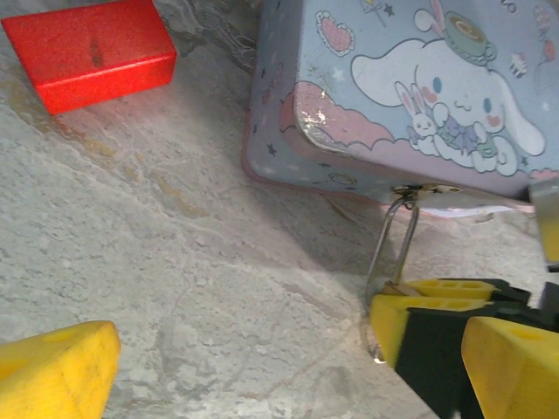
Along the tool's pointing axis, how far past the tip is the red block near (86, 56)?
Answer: About 85 millimeters
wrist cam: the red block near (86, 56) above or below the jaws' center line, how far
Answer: Up: 69 millimeters
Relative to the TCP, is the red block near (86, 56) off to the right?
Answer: No
